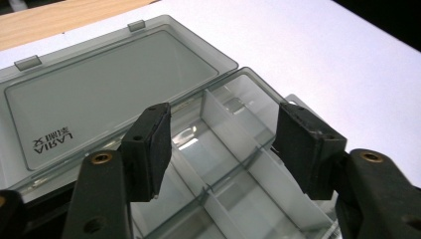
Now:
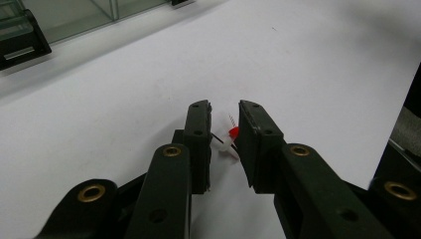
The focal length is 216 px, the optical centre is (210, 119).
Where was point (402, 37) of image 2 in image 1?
out of view
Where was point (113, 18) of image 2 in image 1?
out of view
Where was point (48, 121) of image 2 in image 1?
out of view
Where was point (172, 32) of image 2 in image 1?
out of view
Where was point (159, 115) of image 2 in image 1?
out of view
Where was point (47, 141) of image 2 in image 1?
out of view
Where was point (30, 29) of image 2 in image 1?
out of view
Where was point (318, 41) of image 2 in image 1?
out of view
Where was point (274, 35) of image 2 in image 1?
out of view
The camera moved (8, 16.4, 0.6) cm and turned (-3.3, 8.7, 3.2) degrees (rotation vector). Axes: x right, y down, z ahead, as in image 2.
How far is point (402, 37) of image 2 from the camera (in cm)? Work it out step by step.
Same point in image 1: out of view, so can't triangulate
Depth ≈ 23.9 cm
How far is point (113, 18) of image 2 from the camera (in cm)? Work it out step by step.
Same point in image 1: out of view, so can't triangulate
Depth ≈ 14.4 cm
